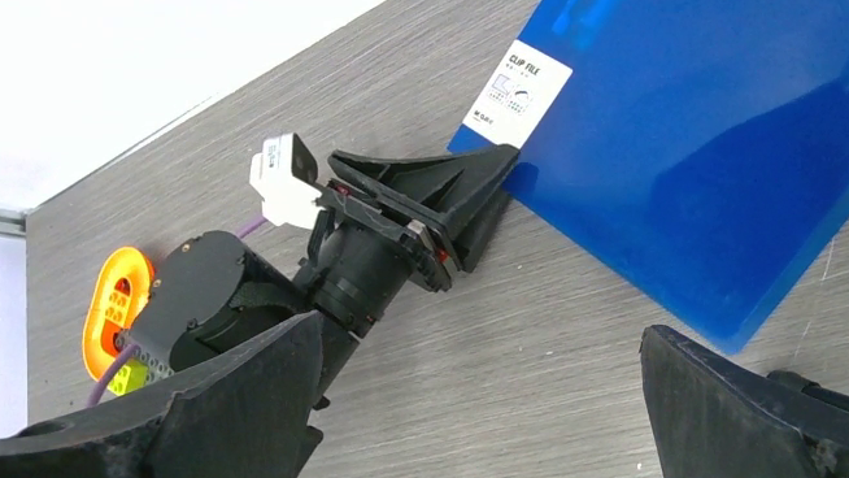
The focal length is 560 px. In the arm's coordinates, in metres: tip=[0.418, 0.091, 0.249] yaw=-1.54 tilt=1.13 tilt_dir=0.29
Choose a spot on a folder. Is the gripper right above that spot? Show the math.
Folder: at (769, 124)
Spot straight below the gripper: (662, 354)
Gap right in the image ≈ 0.071 m
Gap up in the image ≈ 0.136 m
Image right, in the arm's axes = (cos(yaw), sin(yaw)) = (cos(-1.54), sin(-1.54)) = (0.031, -1.000)
Image up, in the arm's axes = (-sin(yaw), cos(yaw)) = (1.000, 0.031)
Move = gap right × image right + gap up × image up = 0.071 × (0.031, -1.000) + 0.136 × (1.000, 0.031) = (0.138, -0.067) m
New position = tip + move = (0.418, 0.091) + (0.138, -0.067) = (0.556, 0.024) m
Distance to move = √(0.138² + (-0.067)²) = 0.153 m
Lined up (within 0.02 m)? 0.153 ≥ 0.02, so no
